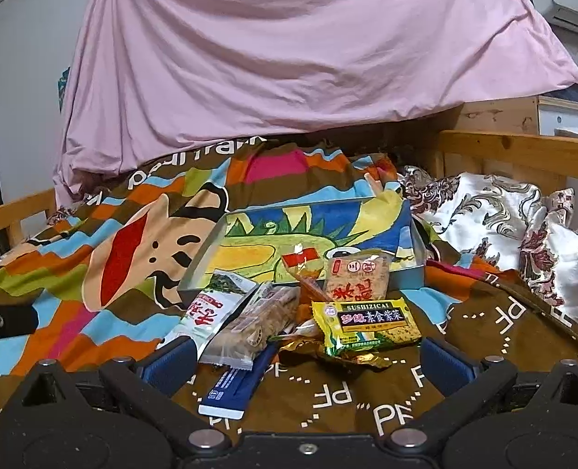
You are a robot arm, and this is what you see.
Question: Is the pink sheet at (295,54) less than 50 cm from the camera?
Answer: Nope.

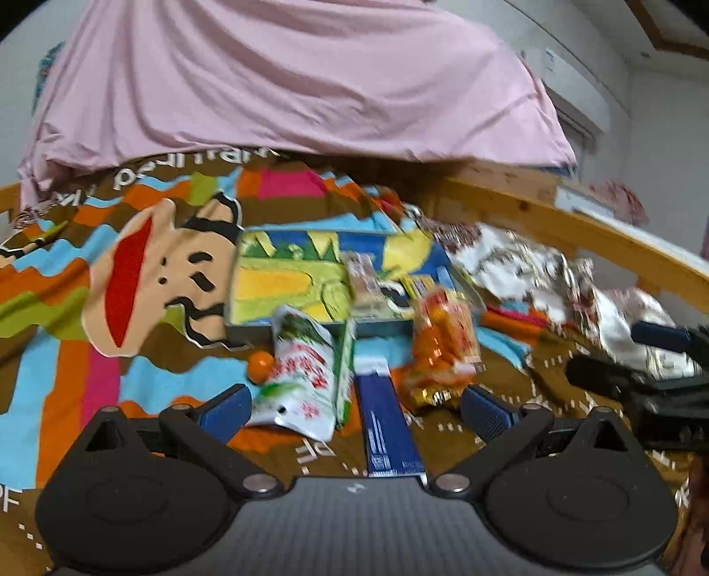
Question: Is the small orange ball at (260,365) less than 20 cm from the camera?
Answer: Nope.

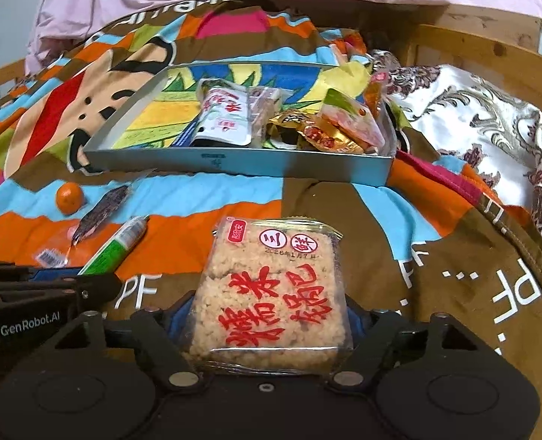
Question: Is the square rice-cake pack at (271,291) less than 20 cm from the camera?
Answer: Yep.

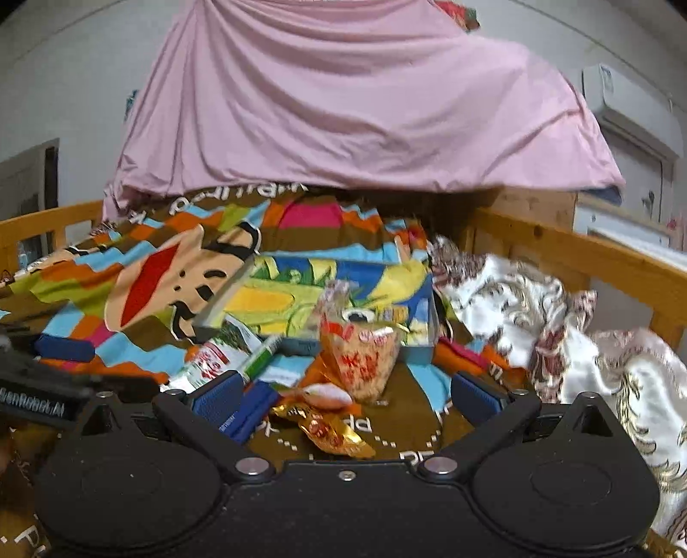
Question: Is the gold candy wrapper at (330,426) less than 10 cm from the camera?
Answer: Nope.

